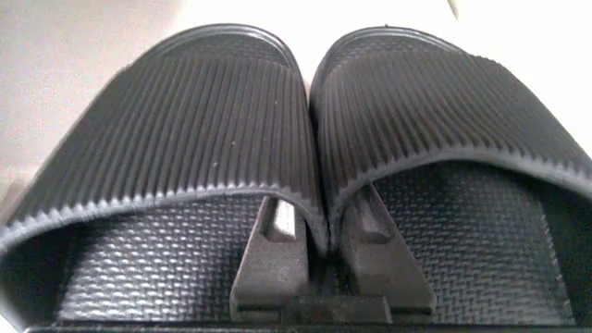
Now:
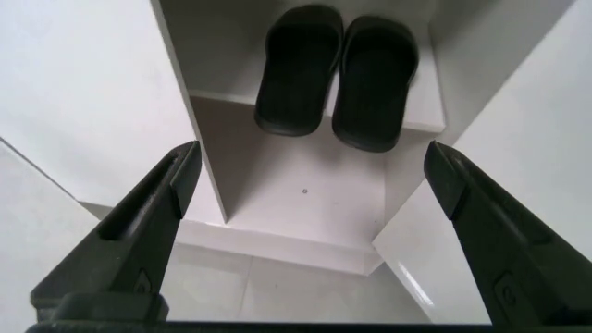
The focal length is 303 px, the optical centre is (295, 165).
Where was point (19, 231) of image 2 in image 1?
out of view
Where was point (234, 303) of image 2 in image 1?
out of view
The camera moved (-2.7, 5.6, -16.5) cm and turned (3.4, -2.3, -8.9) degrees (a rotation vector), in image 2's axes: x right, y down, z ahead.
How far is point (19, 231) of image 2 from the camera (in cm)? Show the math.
Same point in image 1: out of view, so can't triangulate
Estimated depth ≈ 55.8 cm
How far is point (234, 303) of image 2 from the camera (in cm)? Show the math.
Same point in image 1: out of view, so can't triangulate
Estimated depth ≈ 48.7 cm
